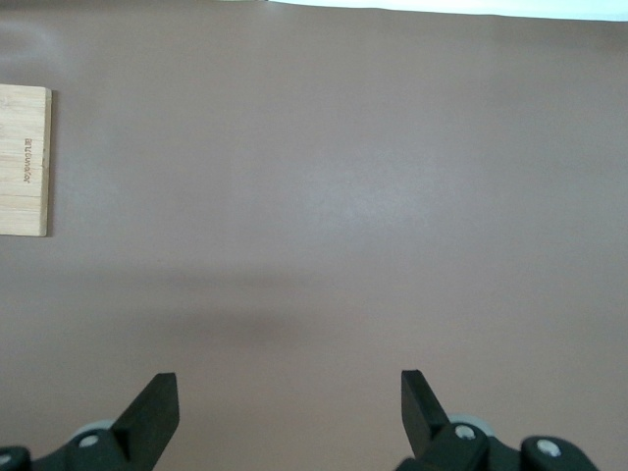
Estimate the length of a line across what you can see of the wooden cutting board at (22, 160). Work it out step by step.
Physical size: about 23.6 cm
Endpoints: (20, 234), (26, 86)
Size in pixels = sqrt((26 - 20)^2 + (234 - 86)^2) = 148 px
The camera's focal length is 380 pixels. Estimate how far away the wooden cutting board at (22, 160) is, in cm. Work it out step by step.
Depth = focal length * physical size / size in pixels = 380 * 23.6 / 148 = 60.6 cm
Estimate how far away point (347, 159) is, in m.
0.62
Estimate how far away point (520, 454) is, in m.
0.10
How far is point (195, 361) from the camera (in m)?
0.63
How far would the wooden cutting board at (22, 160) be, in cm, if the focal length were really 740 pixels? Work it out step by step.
Depth = focal length * physical size / size in pixels = 740 * 23.6 / 148 = 118.0 cm
